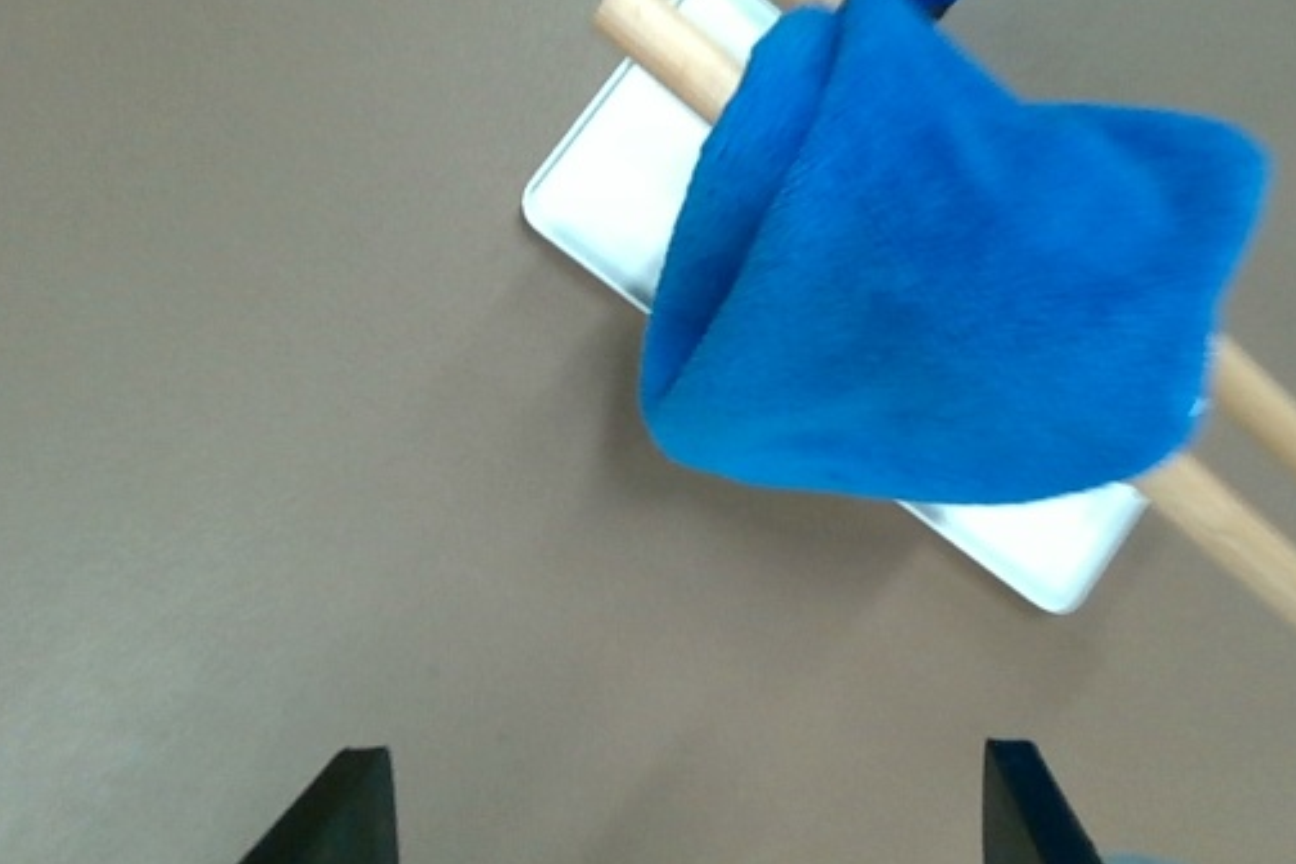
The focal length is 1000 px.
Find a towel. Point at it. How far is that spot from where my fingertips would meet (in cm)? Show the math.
Where the fingertips would meet: at (693, 763), depth ≈ 16.4 cm
Towel: at (939, 291), depth ≈ 20.2 cm
Ahead = object depth - fingertip depth = 20.2 - 16.4 = 3.8 cm
Right of the fingertips ≈ 4.7 cm
Down from the fingertips ≈ -8.1 cm
Total distance = √(ahead² + right² + down²) = √(3.8² + 4.7² + (-8.1)²) = 10.1 cm
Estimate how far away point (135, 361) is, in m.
0.300
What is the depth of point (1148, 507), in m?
0.374
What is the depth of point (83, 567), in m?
0.299
